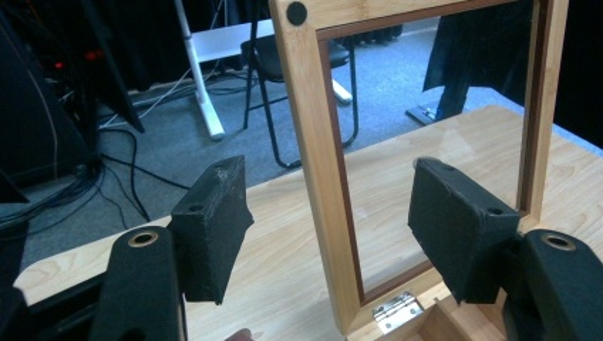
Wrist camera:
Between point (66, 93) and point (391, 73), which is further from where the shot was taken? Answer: point (66, 93)
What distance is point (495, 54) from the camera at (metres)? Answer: 0.222
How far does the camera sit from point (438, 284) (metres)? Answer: 0.255
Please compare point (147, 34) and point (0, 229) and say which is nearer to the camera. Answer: point (0, 229)
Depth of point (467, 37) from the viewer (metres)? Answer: 0.207
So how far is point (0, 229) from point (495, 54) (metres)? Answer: 1.597
